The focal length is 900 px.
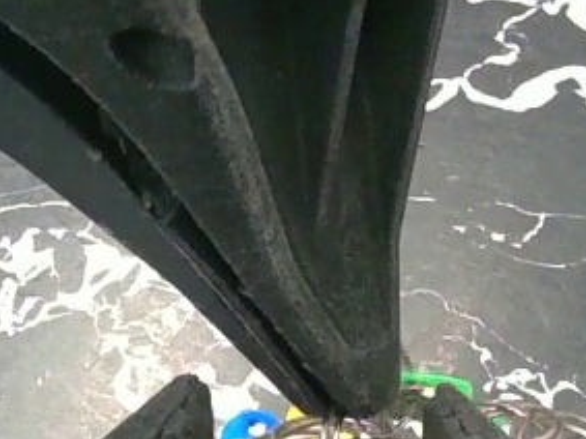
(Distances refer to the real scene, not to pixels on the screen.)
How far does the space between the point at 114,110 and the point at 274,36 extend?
1.16 inches

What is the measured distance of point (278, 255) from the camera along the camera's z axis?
11.4 cm

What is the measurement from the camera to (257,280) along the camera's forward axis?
118 mm

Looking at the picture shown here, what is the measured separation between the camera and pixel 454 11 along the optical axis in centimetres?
36.6

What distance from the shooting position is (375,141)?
0.139 meters

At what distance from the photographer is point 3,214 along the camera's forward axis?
0.358m

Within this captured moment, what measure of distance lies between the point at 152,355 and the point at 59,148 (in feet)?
0.695

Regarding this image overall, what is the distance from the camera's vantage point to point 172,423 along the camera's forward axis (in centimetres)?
11.4

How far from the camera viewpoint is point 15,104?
0.101m

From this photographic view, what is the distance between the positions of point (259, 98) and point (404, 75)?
0.031 metres

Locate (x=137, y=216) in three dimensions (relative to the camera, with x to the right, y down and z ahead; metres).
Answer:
(-0.020, 0.000, 0.115)

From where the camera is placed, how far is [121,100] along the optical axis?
96 mm

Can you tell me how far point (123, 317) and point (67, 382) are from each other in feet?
0.097

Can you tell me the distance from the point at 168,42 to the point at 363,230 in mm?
54

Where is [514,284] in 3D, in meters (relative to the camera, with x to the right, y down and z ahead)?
(0.075, 0.022, 0.297)

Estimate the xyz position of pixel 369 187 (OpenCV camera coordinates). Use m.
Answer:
(0.012, -0.005, 0.137)

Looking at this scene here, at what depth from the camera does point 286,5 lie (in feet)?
0.397
